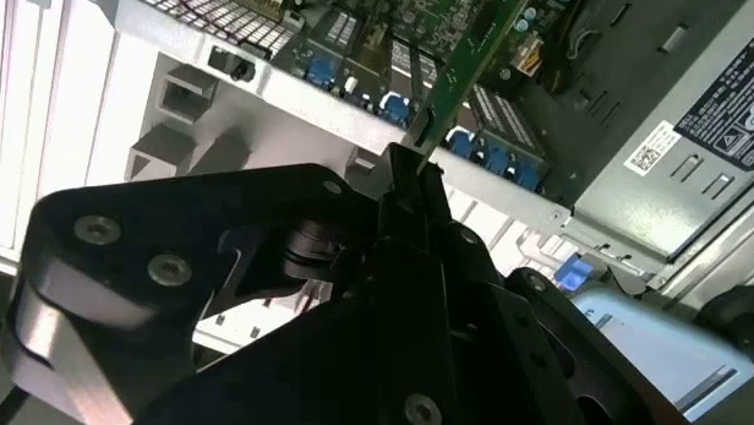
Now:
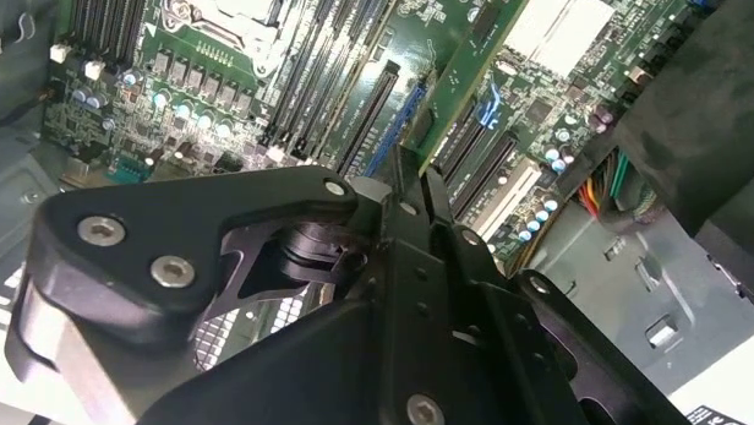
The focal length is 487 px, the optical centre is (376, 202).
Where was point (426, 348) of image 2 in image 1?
on the gripper
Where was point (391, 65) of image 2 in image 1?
out of view
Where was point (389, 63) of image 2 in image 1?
out of view
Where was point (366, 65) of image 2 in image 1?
out of view
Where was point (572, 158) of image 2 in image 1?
out of view
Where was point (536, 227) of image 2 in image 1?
out of view
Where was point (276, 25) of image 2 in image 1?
out of view
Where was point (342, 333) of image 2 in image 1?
on the gripper
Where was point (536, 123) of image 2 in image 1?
out of view
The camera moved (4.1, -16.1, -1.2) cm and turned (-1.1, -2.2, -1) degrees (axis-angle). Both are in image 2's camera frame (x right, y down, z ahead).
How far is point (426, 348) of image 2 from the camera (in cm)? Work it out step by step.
In image 1: it moves with the camera, so can't triangulate
Depth ≈ 7.7 cm
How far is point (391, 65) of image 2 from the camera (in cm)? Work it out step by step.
In image 1: out of view, so can't triangulate
Depth ≈ 27.6 cm
